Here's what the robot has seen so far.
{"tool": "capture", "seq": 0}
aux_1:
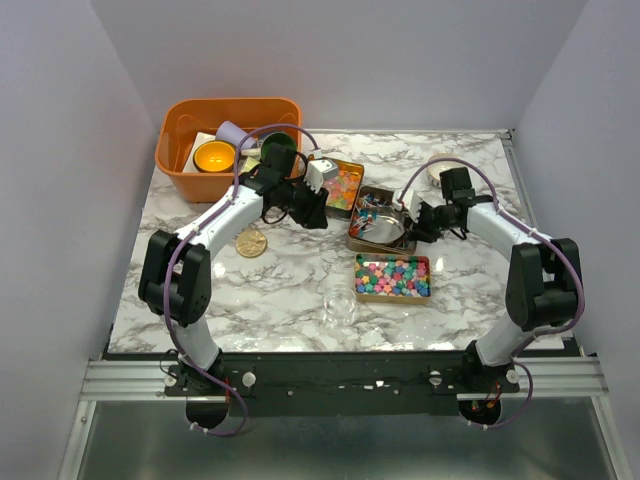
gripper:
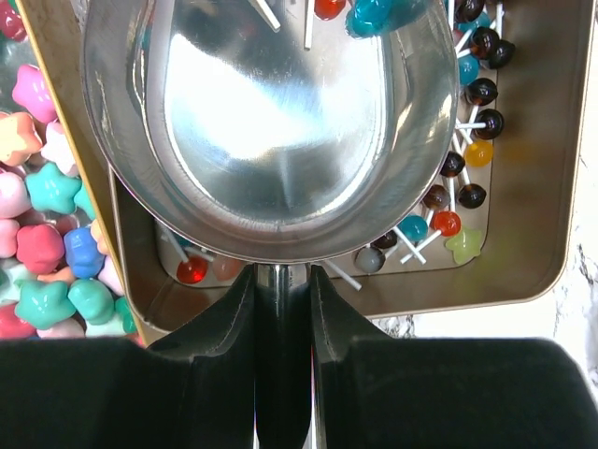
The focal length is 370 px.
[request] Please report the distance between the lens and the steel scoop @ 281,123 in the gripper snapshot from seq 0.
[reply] 14.1 centimetres
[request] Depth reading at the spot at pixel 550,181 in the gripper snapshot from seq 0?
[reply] 16.3 centimetres
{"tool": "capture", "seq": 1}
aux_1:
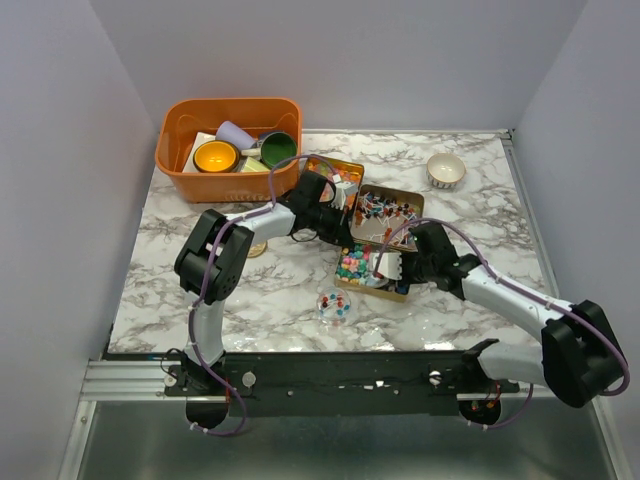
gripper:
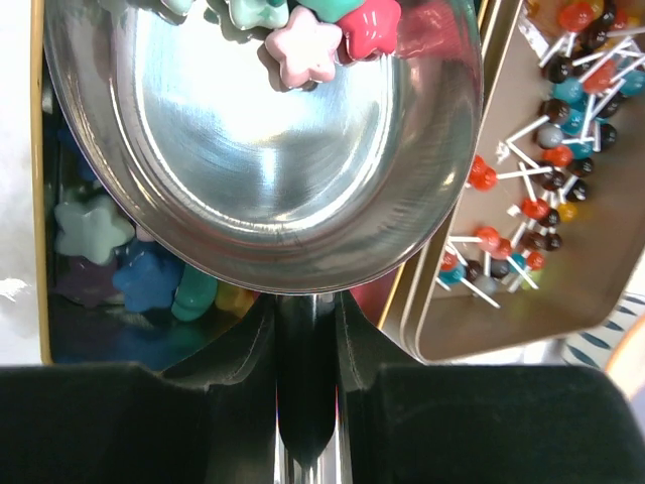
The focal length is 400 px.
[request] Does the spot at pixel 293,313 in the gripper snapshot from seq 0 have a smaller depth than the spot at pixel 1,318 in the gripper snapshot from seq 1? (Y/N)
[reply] Y
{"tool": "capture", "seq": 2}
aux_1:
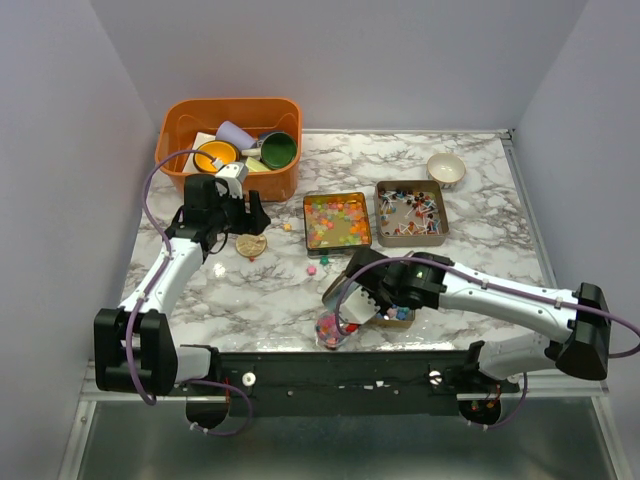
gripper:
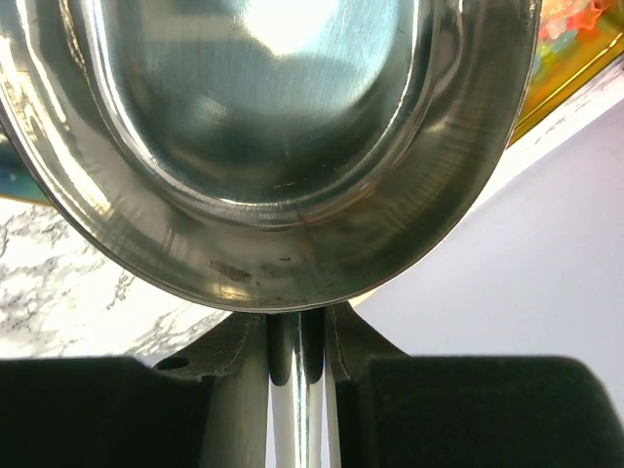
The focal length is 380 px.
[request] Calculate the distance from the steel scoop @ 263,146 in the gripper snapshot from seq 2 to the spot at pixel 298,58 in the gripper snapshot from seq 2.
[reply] 2.5 centimetres
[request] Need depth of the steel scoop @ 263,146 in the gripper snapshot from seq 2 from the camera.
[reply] 10.8 centimetres
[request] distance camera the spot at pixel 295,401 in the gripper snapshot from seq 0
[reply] 11.3 centimetres
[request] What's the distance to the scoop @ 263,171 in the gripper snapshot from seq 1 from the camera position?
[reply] 13.4 centimetres
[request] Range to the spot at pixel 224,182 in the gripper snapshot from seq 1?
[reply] 12.9 centimetres
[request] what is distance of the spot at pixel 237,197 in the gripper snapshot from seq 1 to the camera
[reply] 12.9 centimetres
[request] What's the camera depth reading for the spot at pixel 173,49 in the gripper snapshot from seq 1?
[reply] 12.0 centimetres
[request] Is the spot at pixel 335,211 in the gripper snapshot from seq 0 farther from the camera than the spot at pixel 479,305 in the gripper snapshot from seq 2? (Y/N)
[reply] N
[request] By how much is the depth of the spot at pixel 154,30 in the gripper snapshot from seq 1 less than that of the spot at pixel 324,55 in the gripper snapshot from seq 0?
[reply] 3.1 centimetres
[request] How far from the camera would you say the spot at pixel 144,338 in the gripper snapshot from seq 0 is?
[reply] 14.7 centimetres
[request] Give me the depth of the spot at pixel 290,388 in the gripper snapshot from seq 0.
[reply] 11.2 centimetres
